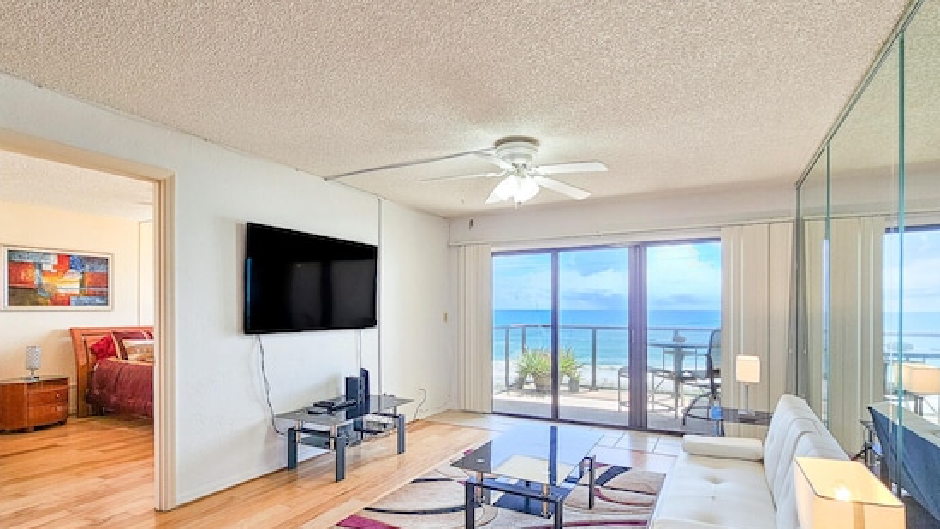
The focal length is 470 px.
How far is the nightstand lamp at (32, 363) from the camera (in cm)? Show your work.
Edges: (33, 345), (33, 381)
Actual size: about 37.3 cm
Size in the image = 381 - 345 = 36 px
Depth = focal length * actual size / size in the image = 470 * 37.3 / 36 = 487.0 cm
